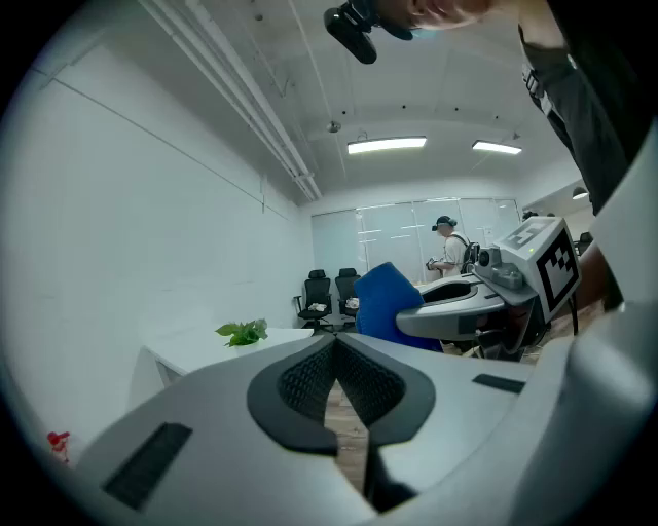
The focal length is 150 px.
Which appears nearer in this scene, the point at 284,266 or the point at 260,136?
the point at 260,136

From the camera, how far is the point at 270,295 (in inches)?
75.22

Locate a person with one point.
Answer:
(450, 250)

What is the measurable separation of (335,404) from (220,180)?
7.252 ft

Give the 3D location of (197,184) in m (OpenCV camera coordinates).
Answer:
(-1.078, -0.637, 0.944)

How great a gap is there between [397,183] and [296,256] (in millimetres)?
2405

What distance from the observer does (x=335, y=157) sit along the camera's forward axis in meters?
2.711

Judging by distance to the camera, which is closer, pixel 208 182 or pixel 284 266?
pixel 208 182

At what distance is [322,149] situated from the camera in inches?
97.09

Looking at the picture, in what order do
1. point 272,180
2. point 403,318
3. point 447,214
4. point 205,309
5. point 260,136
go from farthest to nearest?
point 447,214 → point 272,180 → point 260,136 → point 205,309 → point 403,318

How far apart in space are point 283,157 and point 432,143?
271.5 cm

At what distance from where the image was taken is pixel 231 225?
1.348 metres

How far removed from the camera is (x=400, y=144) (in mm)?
1657

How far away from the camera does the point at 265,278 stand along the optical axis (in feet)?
6.044

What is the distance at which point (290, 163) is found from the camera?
1.865 meters

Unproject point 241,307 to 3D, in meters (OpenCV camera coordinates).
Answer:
(-0.896, 0.438, 1.380)

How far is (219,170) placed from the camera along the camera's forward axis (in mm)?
1155

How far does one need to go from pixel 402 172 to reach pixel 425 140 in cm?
121.2
